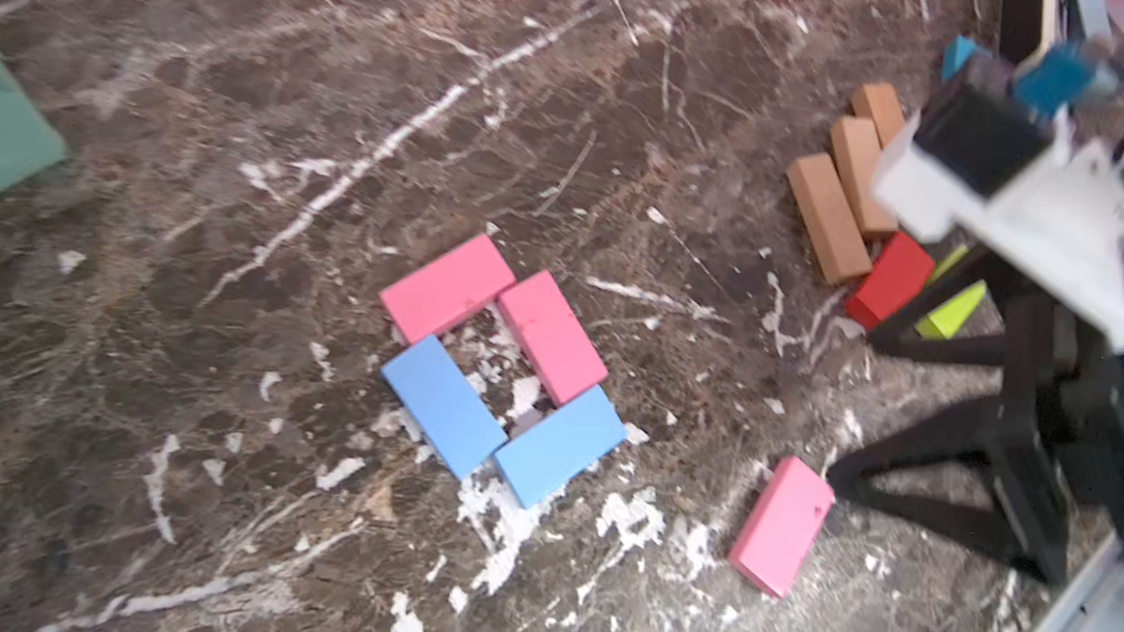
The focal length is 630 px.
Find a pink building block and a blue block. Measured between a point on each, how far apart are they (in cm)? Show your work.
Pink building block: pixel (426, 301), depth ≈ 30.0 cm
Blue block: pixel (426, 379), depth ≈ 29.0 cm
Gap across the image ≈ 3.4 cm
Depth gap = 30.0 - 29.0 = 1.0 cm
Straight-line distance = sqrt(gap across the image^2 + depth gap^2) = sqrt(3.4^2 + 1.0^2) = 3.5 cm
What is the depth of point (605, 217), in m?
0.35
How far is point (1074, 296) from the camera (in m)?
0.20
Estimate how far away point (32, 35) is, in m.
0.30
